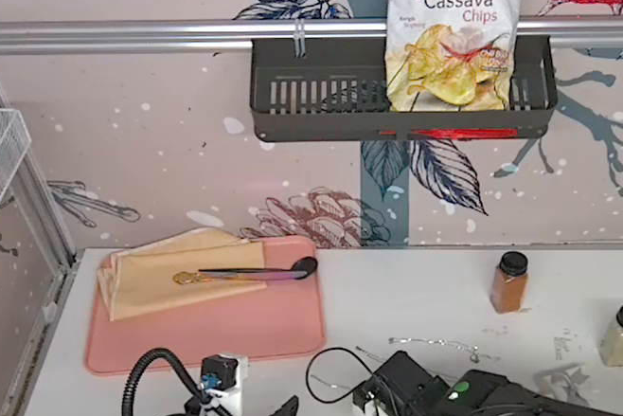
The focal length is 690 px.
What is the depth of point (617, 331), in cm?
100.9
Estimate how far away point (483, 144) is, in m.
1.14
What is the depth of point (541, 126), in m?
0.93
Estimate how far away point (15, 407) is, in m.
1.08
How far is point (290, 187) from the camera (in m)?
1.18
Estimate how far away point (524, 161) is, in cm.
115.0
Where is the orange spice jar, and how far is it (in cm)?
(509, 287), 110.4 cm
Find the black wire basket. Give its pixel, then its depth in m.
(305, 89), 0.955 m
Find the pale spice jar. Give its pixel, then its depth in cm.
(620, 345), 102.4 cm
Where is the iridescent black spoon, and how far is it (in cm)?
(307, 267), 118.7 cm
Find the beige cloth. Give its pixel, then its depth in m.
(137, 281), 1.185 m
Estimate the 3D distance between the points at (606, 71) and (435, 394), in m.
0.61
